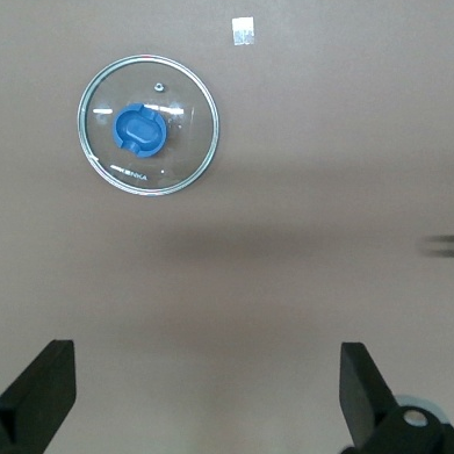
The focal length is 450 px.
Side to side, the width of the lid is about 171 mm.
From where the picture was taken, the lid is about 500 mm away.
Looking through the camera, the small pale tag is about 527 mm away.
